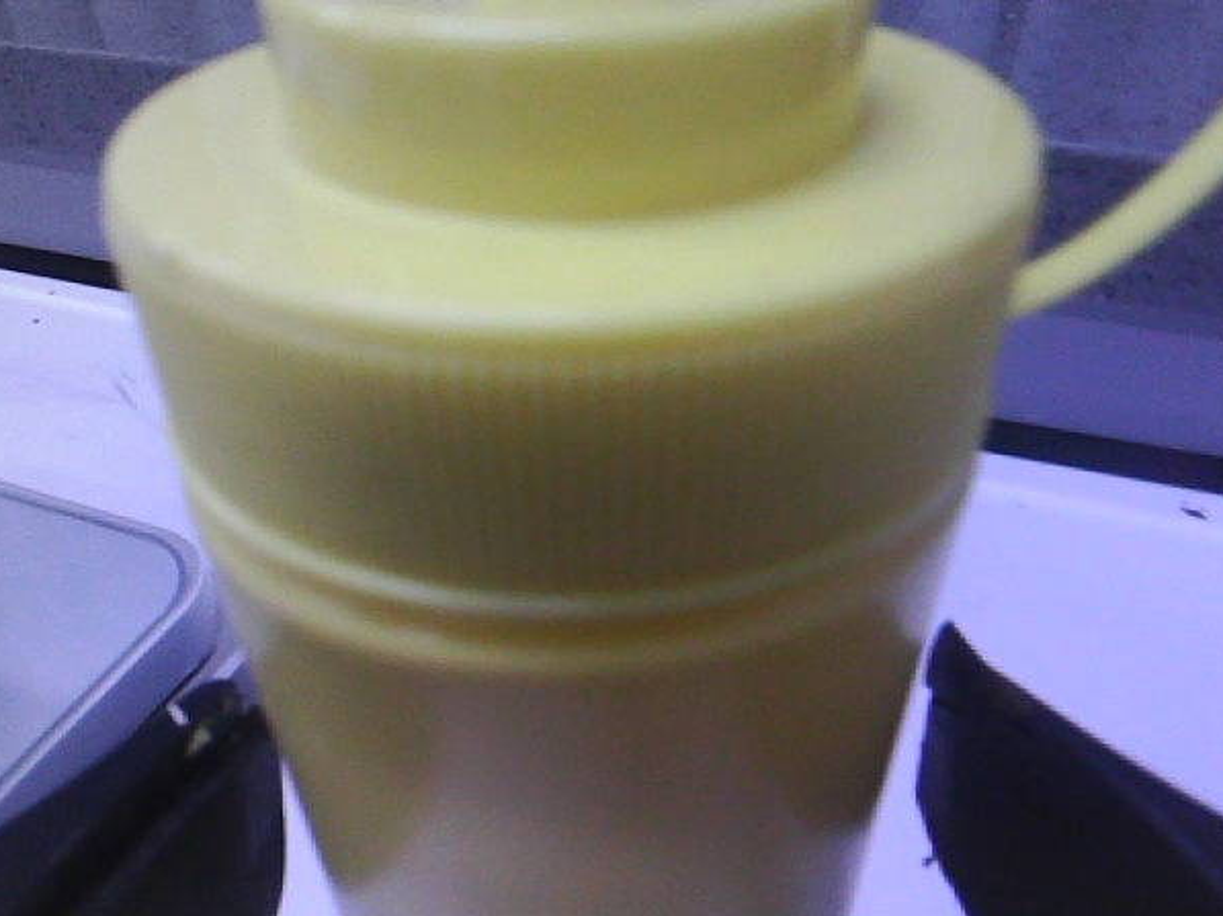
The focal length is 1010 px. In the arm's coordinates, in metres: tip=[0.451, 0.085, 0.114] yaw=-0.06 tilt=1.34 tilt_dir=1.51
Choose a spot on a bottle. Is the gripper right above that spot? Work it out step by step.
Bottle: pixel (570, 318)
Where the gripper would land: (597, 744)
Offset right in the picture ~ 0.000 m
Offset up in the picture ~ -0.016 m (measured in the arm's xy plane; from this camera angle, the point appears above the landing spot)
Picture right, in the arm's axes = (cos(yaw), sin(yaw)) = (cos(-0.06), sin(-0.06)) = (0.998, -0.060)
Picture up, in the arm's axes = (-sin(yaw), cos(yaw)) = (0.060, 0.998)
Move = offset right * picture right + offset up * picture up = 0.000 * (0.998, -0.060) + (-0.016) * (0.060, 0.998) = (-0.001, -0.016) m
New position = tip + move = (0.451, 0.085) + (-0.001, -0.016) = (0.450, 0.069) m
Distance to move = sqrt((-0.001)**2 + (-0.016)**2) = 0.016 m
Lined up (within 0.02 m)? 0.016 < 0.02, so yes
